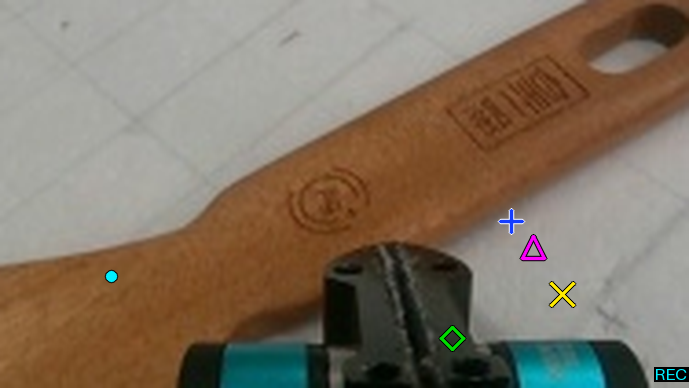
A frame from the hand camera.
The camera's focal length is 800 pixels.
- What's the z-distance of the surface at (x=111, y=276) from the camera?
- roughly 0.103 m
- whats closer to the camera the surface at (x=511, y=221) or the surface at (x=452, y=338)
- the surface at (x=452, y=338)
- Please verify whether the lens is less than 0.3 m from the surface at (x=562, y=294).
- yes
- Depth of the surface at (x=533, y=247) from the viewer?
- roughly 0.120 m
